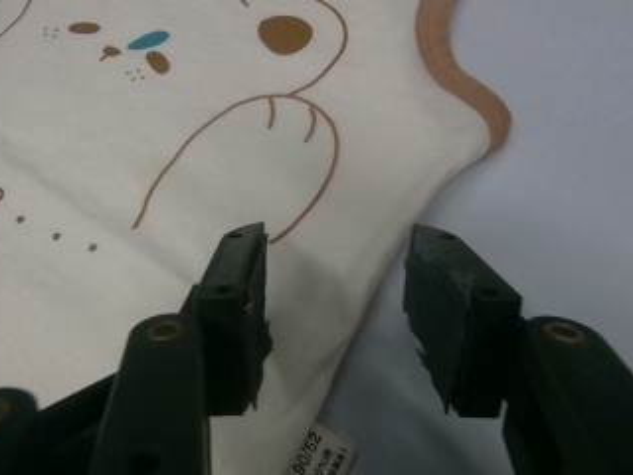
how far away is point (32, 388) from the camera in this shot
10 centimeters

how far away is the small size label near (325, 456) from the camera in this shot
10 centimeters

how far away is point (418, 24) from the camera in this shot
16 centimeters

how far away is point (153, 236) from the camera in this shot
12 centimeters

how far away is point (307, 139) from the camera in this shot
14 centimeters

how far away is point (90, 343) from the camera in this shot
11 centimeters

